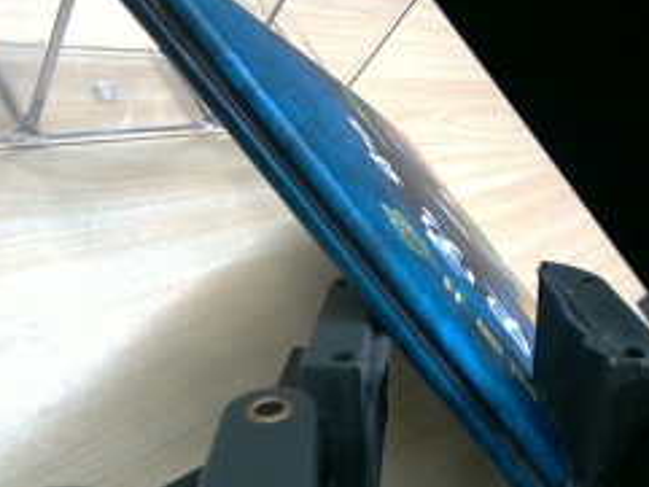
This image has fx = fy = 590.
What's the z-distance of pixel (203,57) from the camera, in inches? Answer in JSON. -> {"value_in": 3.7}
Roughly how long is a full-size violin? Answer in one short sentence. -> A full-size violin is about 60 centimetres long.
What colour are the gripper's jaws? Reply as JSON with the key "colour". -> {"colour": "black"}
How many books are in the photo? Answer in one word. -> One
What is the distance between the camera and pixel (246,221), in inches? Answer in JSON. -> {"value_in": 10.8}
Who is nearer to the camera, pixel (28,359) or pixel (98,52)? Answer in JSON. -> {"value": "pixel (28,359)"}
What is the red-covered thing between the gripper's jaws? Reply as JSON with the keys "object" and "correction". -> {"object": "book", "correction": "Its cover is mostly blue, not red."}
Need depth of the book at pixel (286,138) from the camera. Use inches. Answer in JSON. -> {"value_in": 3.6}
